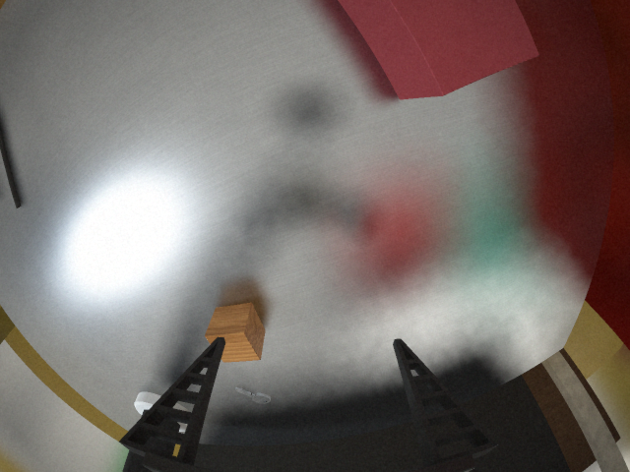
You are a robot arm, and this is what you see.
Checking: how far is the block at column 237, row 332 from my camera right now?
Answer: It's 0.153 m away.
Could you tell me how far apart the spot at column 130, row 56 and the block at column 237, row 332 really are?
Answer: 0.186 m or so.
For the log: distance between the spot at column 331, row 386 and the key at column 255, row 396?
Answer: Close to 0.082 m.
